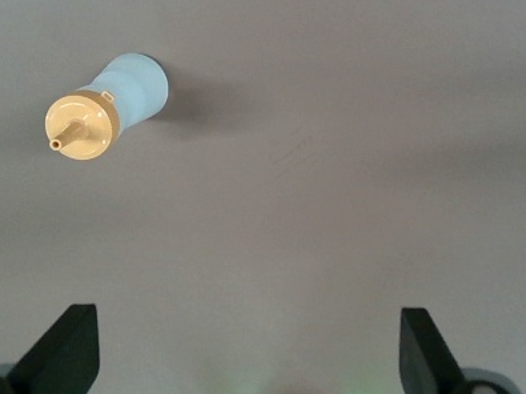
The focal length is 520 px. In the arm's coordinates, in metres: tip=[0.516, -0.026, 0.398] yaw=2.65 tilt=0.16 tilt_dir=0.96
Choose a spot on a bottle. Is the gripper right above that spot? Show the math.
Bottle: pixel (128, 92)
Going straight down, the gripper lands at: (279, 86)
Error right in the picture ≈ -0.128 m
Error up in the picture ≈ 0.015 m
Picture right, in the arm's axes = (cos(yaw), sin(yaw)) = (cos(2.65), sin(2.65)) = (-0.882, 0.472)
Picture up, in the arm's axes = (-sin(yaw), cos(yaw)) = (-0.472, -0.882)
Move = error right · picture right + error up · picture up = -0.128 · (-0.882, 0.472) + 0.015 · (-0.472, -0.882) = (0.106, -0.074) m
New position = tip + move = (0.516, -0.026) + (0.106, -0.074) = (0.622, -0.100) m
Length of the move = √(0.106² + (-0.074)²) = 0.129 m
Lined up (within 0.02 m)? 0.129 ≥ 0.02, so no
